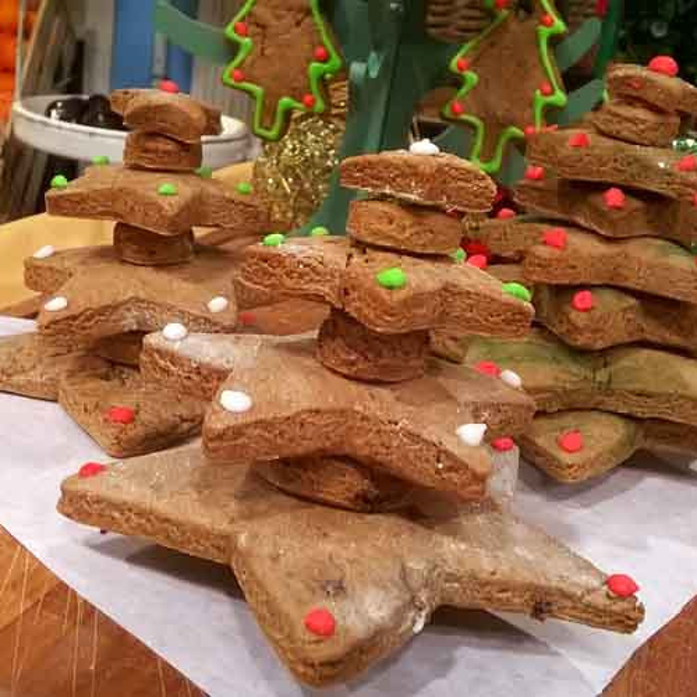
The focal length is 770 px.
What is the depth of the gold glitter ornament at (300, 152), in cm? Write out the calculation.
Endpoints: (341, 74), (288, 231)
Real size ~ 9.6 cm
Size in pixels = sqrt((341 - 288)**2 + (231 - 74)**2) = 166 px
Distance from the camera = focal length * real size / size in pixels = 770 * 9.6 / 166 = 44.5 cm
